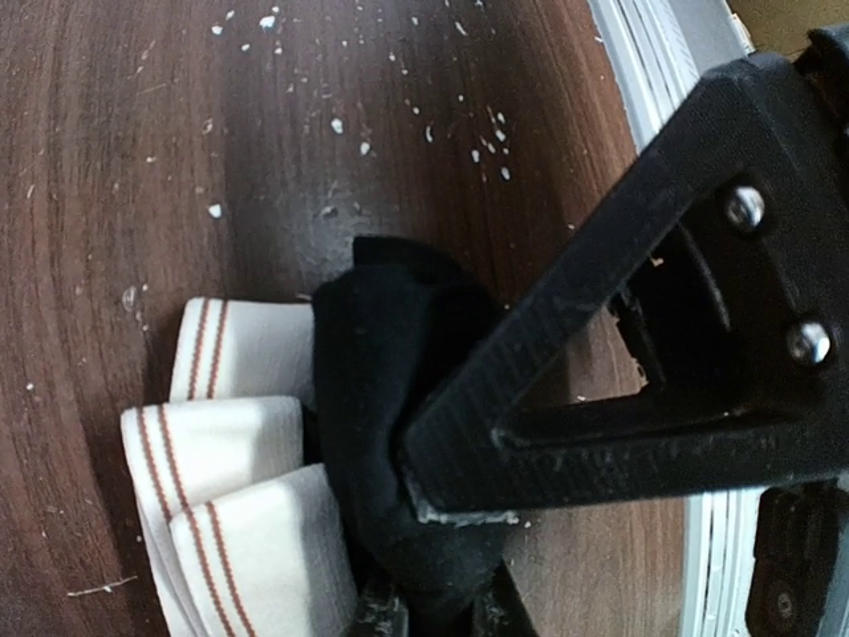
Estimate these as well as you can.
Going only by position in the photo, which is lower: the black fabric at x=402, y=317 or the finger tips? the finger tips
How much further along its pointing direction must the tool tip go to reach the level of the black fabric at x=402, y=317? 0.8 cm
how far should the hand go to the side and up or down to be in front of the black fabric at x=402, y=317 0.7 cm to the left and 5.7 cm up
